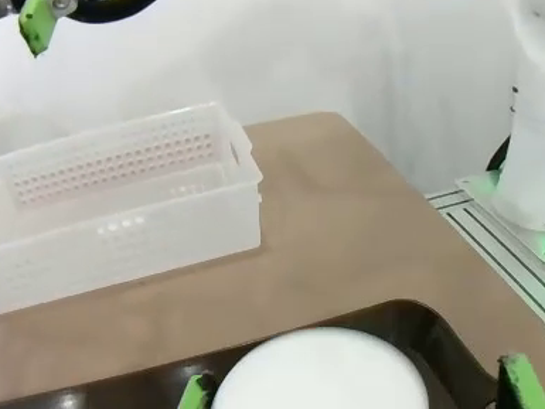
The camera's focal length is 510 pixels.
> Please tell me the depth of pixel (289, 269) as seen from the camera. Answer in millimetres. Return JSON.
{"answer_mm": 428}
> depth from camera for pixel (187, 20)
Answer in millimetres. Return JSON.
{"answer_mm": 1200}
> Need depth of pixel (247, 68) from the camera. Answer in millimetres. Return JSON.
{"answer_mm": 1302}
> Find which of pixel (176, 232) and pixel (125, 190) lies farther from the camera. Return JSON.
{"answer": "pixel (125, 190)"}
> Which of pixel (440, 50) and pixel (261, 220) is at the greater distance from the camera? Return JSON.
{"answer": "pixel (440, 50)"}
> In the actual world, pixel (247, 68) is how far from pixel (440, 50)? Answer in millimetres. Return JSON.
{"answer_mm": 553}
